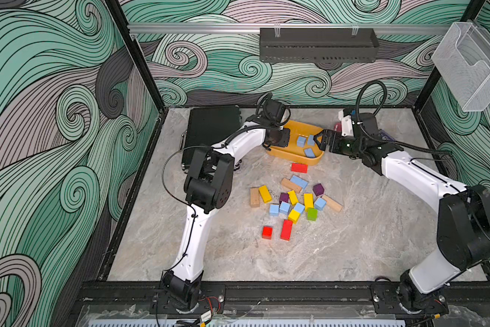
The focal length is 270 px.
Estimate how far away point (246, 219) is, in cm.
90.7
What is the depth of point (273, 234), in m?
0.870
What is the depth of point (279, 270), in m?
0.801
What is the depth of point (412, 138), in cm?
112.9
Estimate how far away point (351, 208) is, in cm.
92.6
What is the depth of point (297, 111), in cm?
122.7
